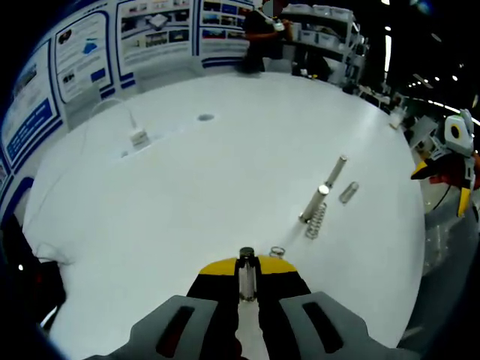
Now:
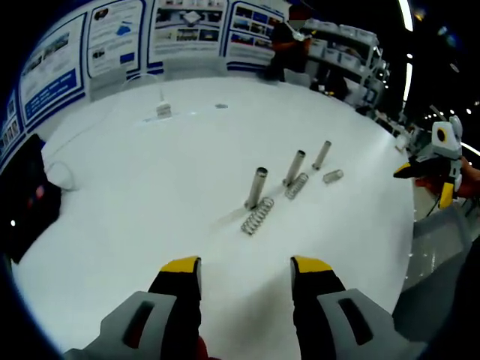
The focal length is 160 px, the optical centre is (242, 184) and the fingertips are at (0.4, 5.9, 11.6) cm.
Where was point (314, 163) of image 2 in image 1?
[327, 181]
